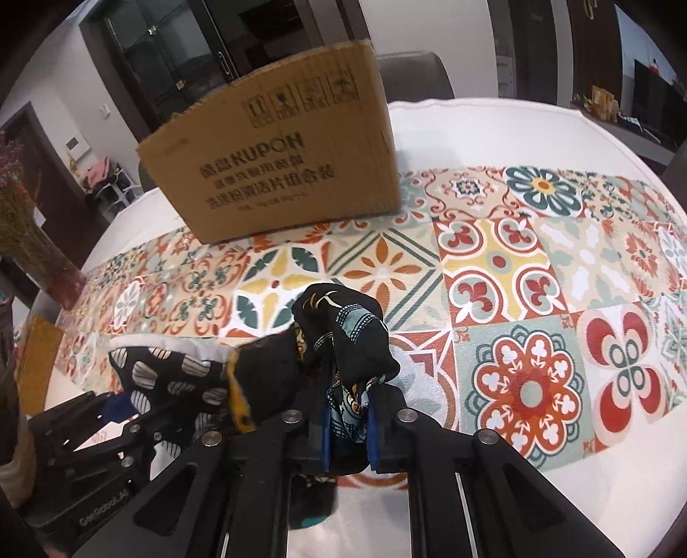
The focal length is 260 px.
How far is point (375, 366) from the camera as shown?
95 mm

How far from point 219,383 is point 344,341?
0.267 feet

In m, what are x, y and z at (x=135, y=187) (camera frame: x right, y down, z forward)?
(-1.523, -0.778, 1.331)

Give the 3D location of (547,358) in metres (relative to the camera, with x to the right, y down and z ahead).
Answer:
(0.124, 0.039, 0.127)

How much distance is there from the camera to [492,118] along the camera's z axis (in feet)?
1.048

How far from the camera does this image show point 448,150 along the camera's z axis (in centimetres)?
27.7

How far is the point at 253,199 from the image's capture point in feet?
0.730

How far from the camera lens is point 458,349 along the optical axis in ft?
0.491

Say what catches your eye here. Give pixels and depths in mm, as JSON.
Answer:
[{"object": "scarf", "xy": [344, 338], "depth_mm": 102}]

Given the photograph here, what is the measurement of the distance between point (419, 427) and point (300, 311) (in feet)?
0.273

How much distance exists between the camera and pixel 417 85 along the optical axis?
42.5cm

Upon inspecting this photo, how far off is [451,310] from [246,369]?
5.13 inches

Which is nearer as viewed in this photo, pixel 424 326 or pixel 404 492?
pixel 404 492

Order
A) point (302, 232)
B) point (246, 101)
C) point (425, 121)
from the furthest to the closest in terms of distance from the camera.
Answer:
1. point (425, 121)
2. point (302, 232)
3. point (246, 101)

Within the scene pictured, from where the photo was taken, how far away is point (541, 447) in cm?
10.1

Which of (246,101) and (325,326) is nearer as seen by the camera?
(325,326)

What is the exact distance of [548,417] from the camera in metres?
0.109

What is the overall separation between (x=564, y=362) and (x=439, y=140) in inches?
12.13
